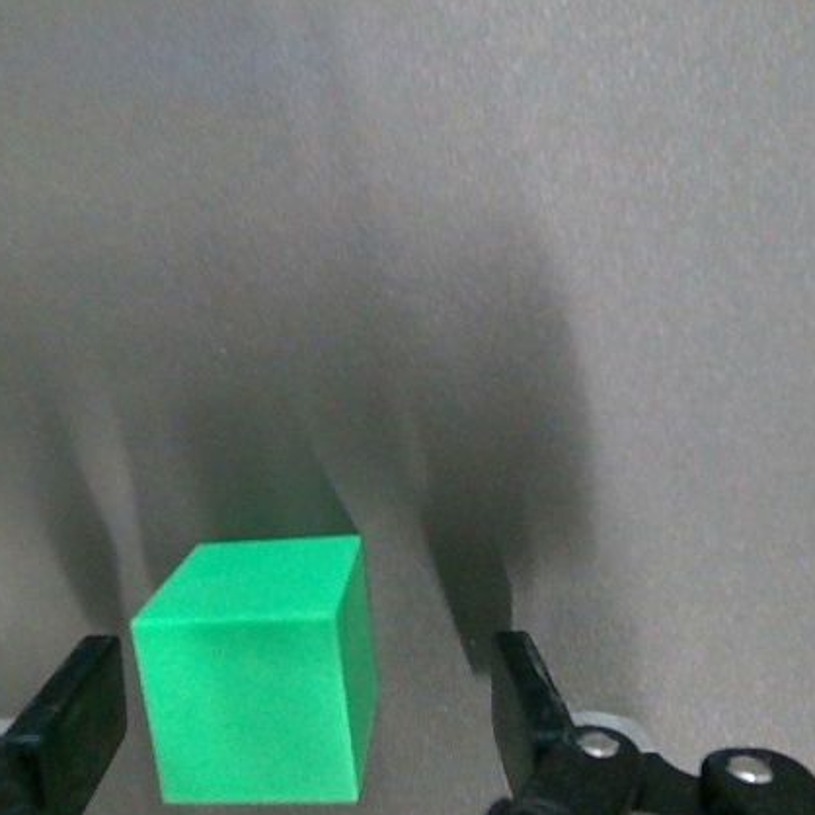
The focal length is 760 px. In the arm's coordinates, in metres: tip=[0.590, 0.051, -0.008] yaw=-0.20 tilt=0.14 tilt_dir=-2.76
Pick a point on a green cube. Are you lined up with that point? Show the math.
Green cube: at (254, 673)
Spot straight below the gripper: (309, 693)
Error right in the picture ≈ -0.001 m
Error up in the picture ≈ 0.026 m
Picture right, in the arm's axes = (cos(yaw), sin(yaw)) = (cos(-0.20), sin(-0.20)) = (0.980, -0.199)
Picture up, in the arm's axes = (-sin(yaw), cos(yaw)) = (0.199, 0.980)
Move = error right · picture right + error up · picture up = -0.001 · (0.980, -0.199) + 0.026 · (0.199, 0.980) = (0.004, 0.026) m
Goal = tip + move = (0.590, 0.051) + (0.004, 0.026) = (0.594, 0.077) m
Distance to move = √(0.004² + 0.026²) = 0.026 m
Lined up (within 0.02 m)? 0.026 ≥ 0.02, so no
